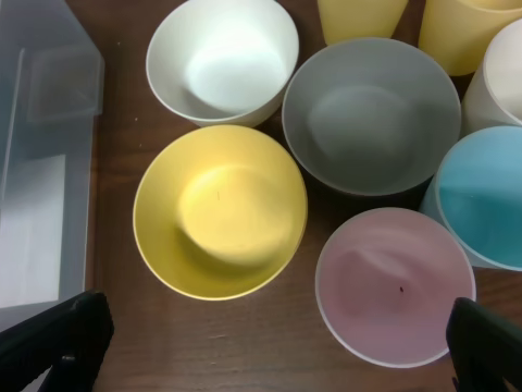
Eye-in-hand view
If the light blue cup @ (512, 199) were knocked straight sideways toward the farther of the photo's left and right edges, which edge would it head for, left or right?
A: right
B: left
B
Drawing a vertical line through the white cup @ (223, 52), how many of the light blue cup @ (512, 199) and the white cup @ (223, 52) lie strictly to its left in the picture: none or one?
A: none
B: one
A
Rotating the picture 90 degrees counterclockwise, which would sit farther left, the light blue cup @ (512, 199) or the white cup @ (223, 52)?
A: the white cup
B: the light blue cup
A
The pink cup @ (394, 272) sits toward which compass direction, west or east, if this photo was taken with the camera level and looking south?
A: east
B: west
B
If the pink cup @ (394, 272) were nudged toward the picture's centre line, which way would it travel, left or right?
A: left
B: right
A
